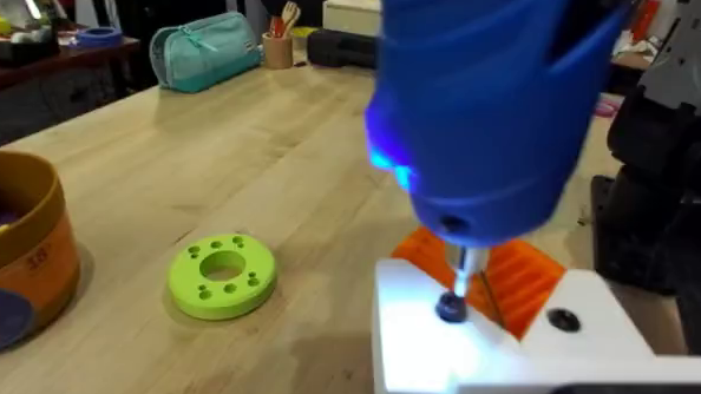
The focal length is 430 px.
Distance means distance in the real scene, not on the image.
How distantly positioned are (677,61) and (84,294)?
53.1 centimetres

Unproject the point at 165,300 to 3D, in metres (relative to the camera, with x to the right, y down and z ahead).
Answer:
(-0.152, 0.085, 0.354)

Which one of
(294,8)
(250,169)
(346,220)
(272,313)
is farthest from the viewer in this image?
(294,8)

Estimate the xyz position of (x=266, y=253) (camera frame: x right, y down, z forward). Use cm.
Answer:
(-7.4, 4.9, 37.8)

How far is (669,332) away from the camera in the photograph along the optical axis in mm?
356

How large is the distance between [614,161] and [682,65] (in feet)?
0.929

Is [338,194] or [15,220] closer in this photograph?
[15,220]

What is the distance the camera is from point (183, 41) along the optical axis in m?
0.699

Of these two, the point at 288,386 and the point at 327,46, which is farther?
the point at 327,46

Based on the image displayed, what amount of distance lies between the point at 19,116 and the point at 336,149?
2.360 metres

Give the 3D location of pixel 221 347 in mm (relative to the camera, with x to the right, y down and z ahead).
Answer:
(-96, 112, 319)

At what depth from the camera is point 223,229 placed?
43.4 centimetres

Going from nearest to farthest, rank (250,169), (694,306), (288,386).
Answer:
(288,386) < (250,169) < (694,306)

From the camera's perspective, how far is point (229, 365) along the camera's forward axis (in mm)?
307

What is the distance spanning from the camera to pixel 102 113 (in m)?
0.636

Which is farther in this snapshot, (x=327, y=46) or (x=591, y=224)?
(x=327, y=46)

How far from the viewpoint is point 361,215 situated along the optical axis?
0.467 m

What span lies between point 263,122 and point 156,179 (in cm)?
19.8

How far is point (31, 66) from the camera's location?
1030 mm

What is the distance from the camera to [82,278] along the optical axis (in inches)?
14.47

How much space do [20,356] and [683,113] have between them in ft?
1.794

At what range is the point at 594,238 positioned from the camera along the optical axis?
0.455 metres

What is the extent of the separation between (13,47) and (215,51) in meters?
0.608
